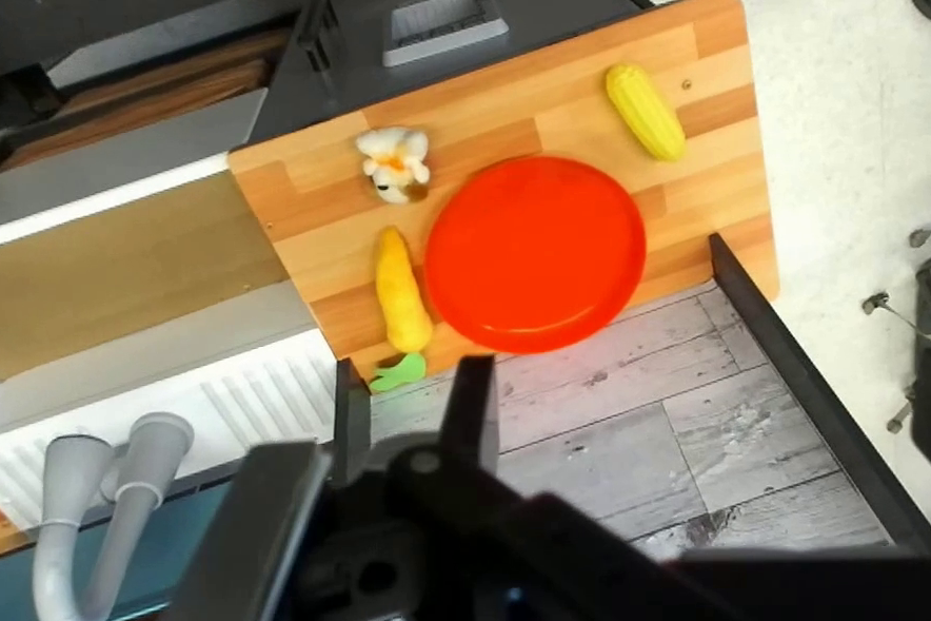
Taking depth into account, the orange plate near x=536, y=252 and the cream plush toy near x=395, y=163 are 13.9 cm apart.
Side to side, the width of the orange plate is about 18.0 cm.
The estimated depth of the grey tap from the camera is 60.0 cm.
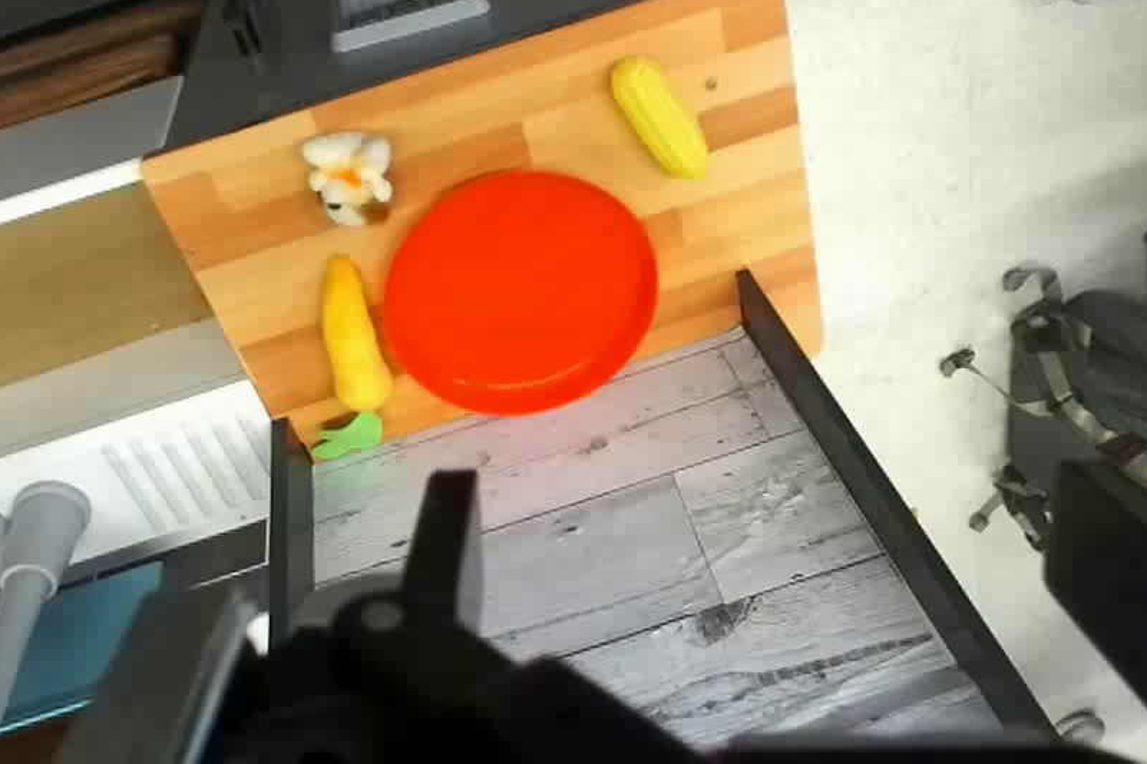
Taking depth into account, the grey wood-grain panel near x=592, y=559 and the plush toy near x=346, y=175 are 26.6 cm apart.
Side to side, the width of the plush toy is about 4.8 cm.
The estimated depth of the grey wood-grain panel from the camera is 61.7 cm.
